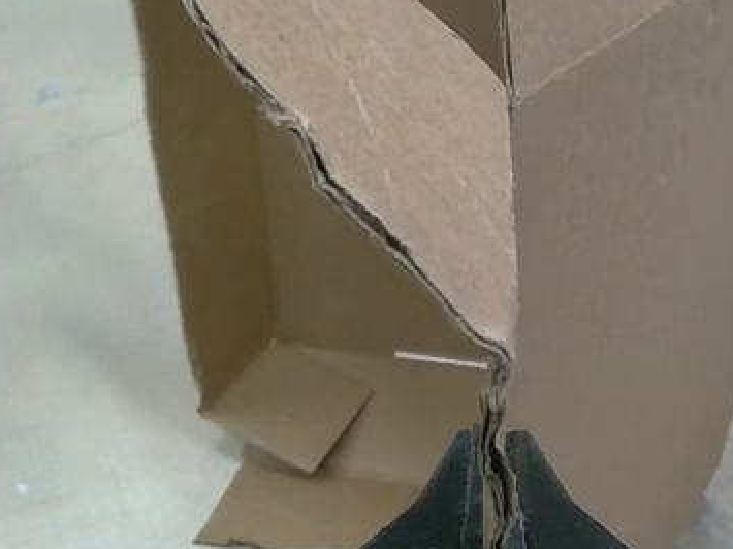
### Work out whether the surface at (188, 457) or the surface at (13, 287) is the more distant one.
surface at (13, 287)

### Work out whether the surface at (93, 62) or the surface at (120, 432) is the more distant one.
surface at (93, 62)

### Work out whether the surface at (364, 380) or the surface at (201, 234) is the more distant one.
surface at (364, 380)

